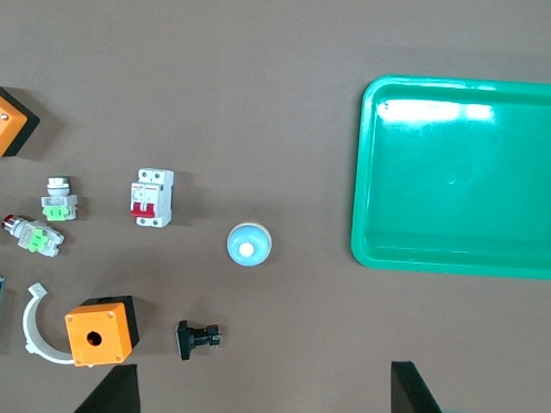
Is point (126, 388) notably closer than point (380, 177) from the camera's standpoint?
Yes

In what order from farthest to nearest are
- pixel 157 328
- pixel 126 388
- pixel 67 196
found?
1. pixel 157 328
2. pixel 67 196
3. pixel 126 388

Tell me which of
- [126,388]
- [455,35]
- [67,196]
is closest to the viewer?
[126,388]

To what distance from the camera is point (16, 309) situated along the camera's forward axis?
676mm

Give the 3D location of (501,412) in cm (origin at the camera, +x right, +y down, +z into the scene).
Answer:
(35.3, 32.2, 64.5)

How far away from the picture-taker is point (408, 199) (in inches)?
23.93

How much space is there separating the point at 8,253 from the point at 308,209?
46.1 cm

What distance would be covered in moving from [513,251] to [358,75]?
33.8 cm

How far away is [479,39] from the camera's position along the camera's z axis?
571 mm

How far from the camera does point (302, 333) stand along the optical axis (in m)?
0.649

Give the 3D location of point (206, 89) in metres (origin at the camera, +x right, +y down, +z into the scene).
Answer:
(-0.096, -0.164, 0.607)

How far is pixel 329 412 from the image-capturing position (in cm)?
66.5

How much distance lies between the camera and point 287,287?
64.1 cm

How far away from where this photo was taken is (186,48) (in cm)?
60.1

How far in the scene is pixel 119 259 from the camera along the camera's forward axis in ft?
2.143

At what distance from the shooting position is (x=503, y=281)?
0.615 m

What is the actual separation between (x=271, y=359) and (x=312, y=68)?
43.7 cm

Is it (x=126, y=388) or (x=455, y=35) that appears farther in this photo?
(x=455, y=35)

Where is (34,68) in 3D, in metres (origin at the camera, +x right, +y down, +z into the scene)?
(-0.340, -0.196, 0.620)

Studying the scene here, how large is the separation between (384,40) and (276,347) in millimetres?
473

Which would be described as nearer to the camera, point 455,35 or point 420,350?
point 455,35

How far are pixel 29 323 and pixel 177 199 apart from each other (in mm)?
300

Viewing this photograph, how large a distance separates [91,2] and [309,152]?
364 millimetres
